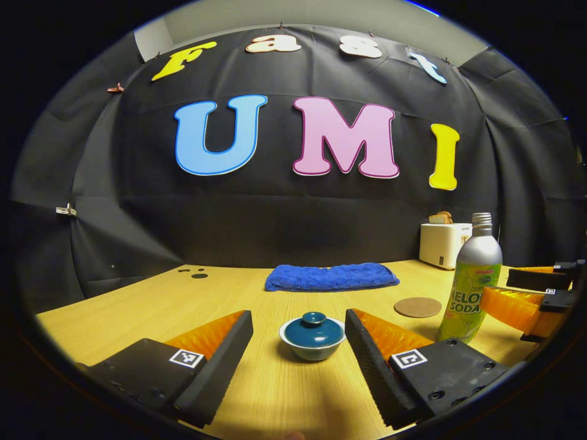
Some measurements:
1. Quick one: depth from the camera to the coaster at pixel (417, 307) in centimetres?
26.9 centimetres
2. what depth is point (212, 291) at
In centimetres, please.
42.0 centimetres
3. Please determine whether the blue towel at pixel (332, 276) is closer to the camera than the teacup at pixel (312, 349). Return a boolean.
false
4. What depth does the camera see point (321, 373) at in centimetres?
14.6 centimetres
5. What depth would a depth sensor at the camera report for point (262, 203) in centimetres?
59.7 centimetres
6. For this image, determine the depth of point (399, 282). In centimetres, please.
42.1 centimetres
